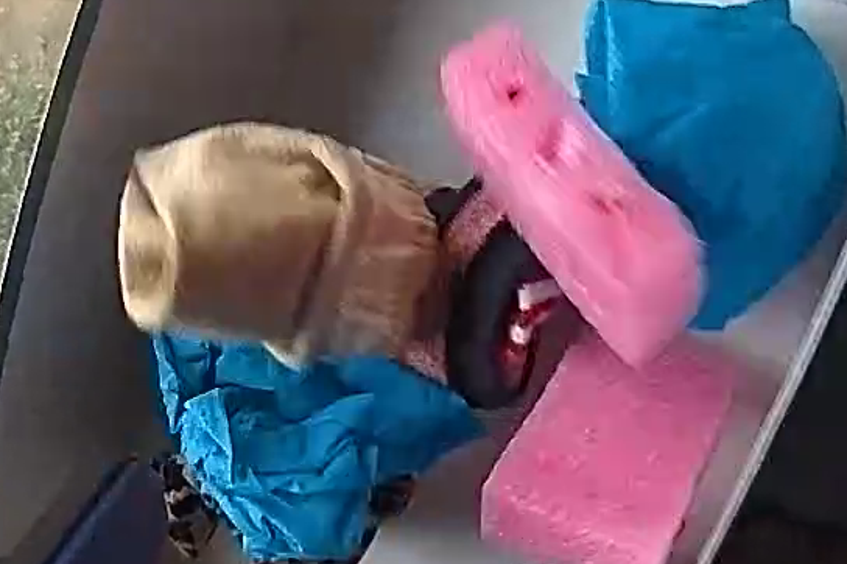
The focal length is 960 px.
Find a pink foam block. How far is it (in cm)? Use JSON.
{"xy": [612, 239], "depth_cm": 19.0}
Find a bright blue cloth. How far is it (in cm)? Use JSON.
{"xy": [724, 106], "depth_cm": 20.1}
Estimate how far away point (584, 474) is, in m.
0.245
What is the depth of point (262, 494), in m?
0.238
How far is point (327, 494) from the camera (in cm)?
24.2
